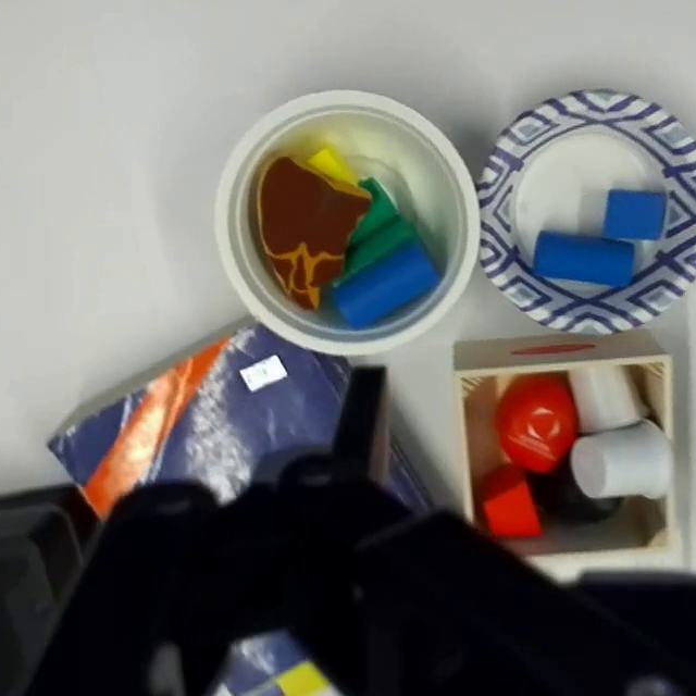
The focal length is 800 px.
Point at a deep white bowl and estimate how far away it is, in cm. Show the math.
Position in the image: (394, 148)
Opposite edges: (347, 91), (347, 355)
Apparent size = 355 - 91 = 264 px
Actual size ~ 15.6 cm
Depth = focal length * actual size / apparent size = 800 * 15.6 / 264 = 47.3 cm
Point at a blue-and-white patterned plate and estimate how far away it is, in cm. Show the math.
Position in the image: (597, 143)
Opposite edges: (597, 89), (597, 333)
Apparent size = 333 - 89 = 244 px
Actual size ~ 15.2 cm
Depth = focal length * actual size / apparent size = 800 * 15.2 / 244 = 49.8 cm
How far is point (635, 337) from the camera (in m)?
0.532
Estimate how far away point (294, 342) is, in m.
0.489
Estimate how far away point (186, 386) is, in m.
0.519
